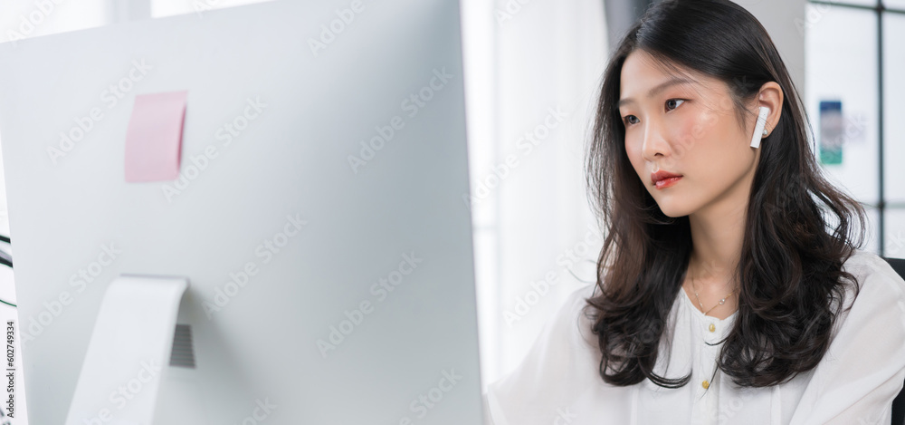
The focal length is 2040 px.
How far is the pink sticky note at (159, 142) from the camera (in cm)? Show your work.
Edges: (159, 93), (149, 182)
True span: about 8.6 cm
Span in pixels = sqrt((159 - 149)^2 + (182 - 93)^2) = 90 px
Depth = focal length * true span / span in pixels = 2040 * 8.6 / 90 = 194.9 cm
